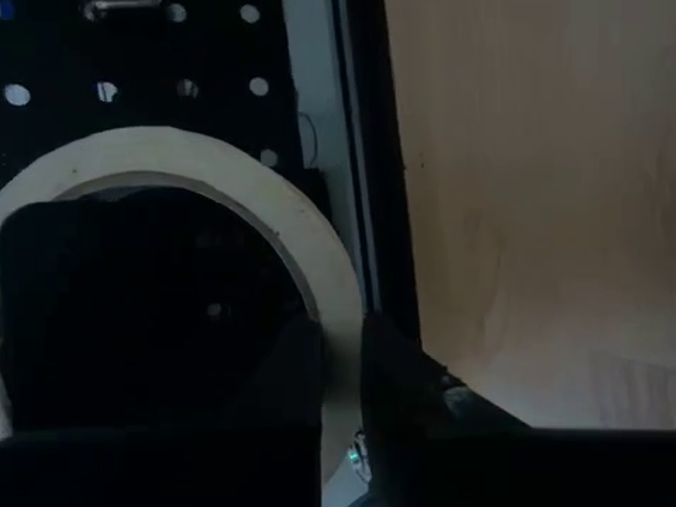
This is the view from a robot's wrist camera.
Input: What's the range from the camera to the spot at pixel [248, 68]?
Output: 198 millimeters
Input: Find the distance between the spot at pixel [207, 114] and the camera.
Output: 192 millimeters
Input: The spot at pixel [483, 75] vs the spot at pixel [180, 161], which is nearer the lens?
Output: the spot at pixel [180, 161]
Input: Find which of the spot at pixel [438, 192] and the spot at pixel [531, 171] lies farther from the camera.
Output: the spot at pixel [438, 192]
